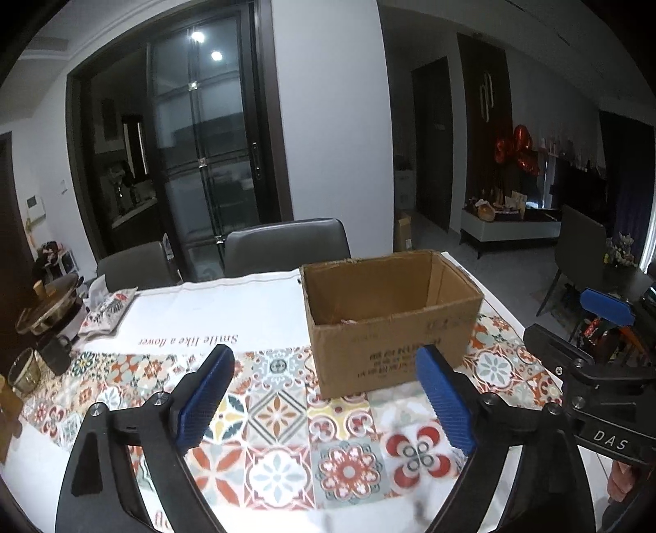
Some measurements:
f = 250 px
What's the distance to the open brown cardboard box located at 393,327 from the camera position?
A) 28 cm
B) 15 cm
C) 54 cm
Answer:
A
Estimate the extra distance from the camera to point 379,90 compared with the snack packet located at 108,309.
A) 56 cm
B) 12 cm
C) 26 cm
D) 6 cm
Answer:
A
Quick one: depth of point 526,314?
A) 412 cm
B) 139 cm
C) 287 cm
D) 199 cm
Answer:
B
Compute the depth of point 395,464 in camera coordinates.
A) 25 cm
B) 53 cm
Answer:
A
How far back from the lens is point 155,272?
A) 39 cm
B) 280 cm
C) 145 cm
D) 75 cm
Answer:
D
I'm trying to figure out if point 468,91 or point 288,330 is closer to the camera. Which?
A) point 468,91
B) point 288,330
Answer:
B
